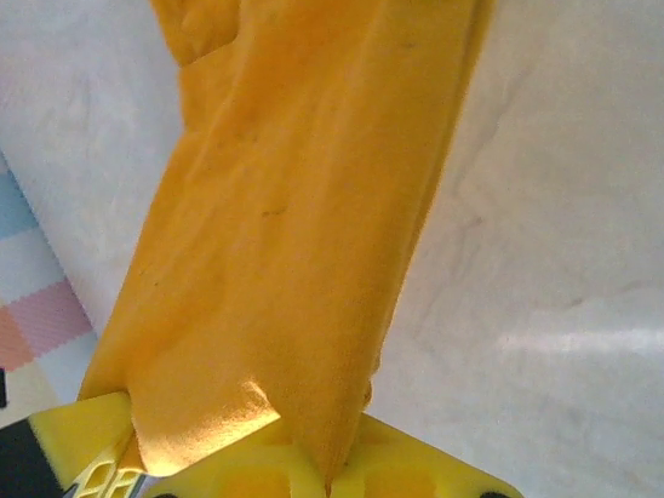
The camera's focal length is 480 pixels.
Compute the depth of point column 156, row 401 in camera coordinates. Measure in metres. 0.176 m
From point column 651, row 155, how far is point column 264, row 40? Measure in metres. 0.160 m
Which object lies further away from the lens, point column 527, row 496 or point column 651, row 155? point column 527, row 496
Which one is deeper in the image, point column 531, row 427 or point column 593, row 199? point column 531, row 427
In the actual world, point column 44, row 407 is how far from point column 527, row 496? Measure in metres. 0.662 m
